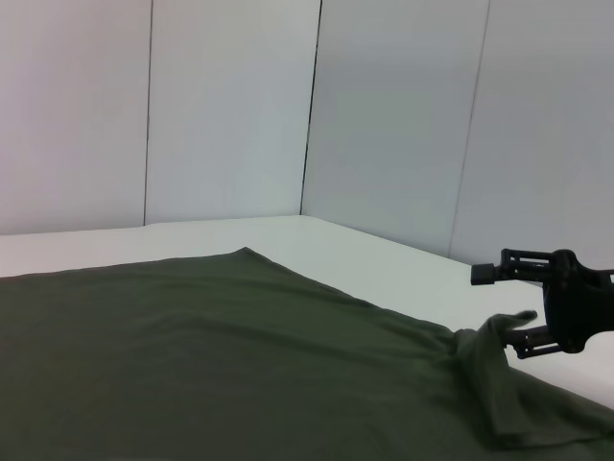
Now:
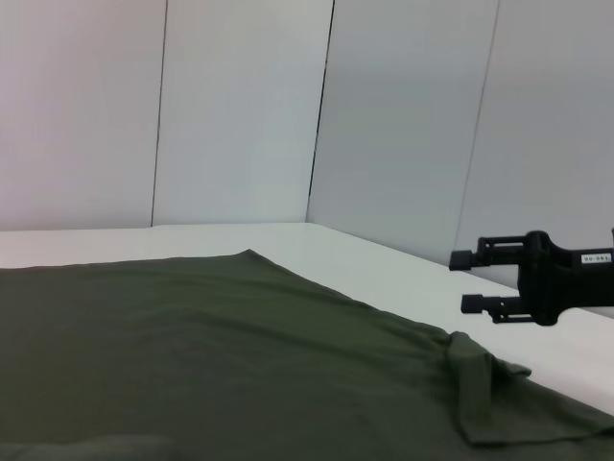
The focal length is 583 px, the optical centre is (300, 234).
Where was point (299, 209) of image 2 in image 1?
[293, 202]
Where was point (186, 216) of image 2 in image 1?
[179, 213]
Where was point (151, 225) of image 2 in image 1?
[143, 223]
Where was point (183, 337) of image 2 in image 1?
[185, 346]
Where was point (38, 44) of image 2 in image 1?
[22, 43]
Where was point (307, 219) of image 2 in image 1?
[301, 211]
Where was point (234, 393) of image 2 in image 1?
[242, 405]
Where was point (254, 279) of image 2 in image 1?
[253, 280]
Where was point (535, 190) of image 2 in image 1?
[532, 179]
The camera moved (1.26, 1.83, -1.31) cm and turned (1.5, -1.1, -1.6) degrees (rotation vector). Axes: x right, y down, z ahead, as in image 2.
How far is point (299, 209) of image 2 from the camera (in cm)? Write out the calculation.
In image 1: (293, 202)
Lens distortion: small
Corrected for the turn = (293, 202) rotated by (-1.5, 1.1, 1.6) degrees = (305, 217)
Shift in y = 217 - 209 = 8 px, too small to triangulate
Depth by eye ~ 129.2 cm
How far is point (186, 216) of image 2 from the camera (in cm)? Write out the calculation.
In image 1: (179, 213)
Lens distortion: small
Corrected for the turn = (179, 213) rotated by (-1.5, 1.1, 1.6) degrees = (191, 225)
Shift in y = 225 - 216 = 9 px, too small to triangulate
Depth by eye ~ 110.4 cm
